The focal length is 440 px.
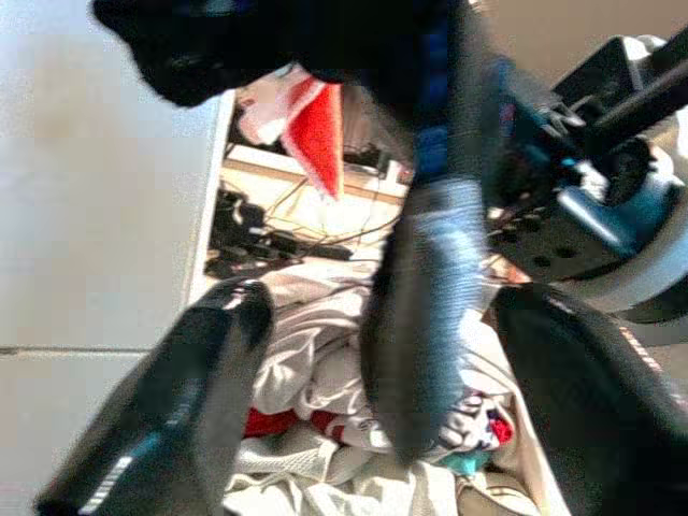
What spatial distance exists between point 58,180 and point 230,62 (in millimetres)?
183

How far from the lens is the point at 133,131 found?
0.263 meters

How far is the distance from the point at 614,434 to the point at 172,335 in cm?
7.0

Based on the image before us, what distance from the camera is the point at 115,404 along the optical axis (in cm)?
6.2

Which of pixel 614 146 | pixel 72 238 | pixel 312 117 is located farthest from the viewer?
pixel 312 117

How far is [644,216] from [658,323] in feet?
0.129

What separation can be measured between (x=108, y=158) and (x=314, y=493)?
0.248 meters

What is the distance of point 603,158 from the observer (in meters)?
0.115

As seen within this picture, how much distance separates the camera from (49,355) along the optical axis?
0.273 meters

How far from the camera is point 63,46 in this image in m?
0.235

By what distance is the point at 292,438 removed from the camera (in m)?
0.322

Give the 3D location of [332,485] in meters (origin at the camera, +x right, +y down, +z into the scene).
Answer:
(-0.011, 0.152, 0.292)

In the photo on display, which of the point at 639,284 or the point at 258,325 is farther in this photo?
the point at 639,284

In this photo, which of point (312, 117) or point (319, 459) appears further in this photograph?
point (312, 117)

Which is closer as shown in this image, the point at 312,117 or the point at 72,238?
the point at 72,238

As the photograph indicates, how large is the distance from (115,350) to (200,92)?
0.223 m

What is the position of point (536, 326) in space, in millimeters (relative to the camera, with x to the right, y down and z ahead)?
(36, 13, 84)

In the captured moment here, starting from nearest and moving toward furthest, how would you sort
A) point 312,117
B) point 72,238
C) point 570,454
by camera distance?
point 570,454 < point 72,238 < point 312,117

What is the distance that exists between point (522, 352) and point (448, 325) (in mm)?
26

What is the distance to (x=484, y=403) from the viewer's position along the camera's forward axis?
353mm

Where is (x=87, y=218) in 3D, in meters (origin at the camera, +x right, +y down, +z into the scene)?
(-0.158, -0.024, 0.263)

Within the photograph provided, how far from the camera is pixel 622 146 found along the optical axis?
11.4 centimetres

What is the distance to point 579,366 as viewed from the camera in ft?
0.237
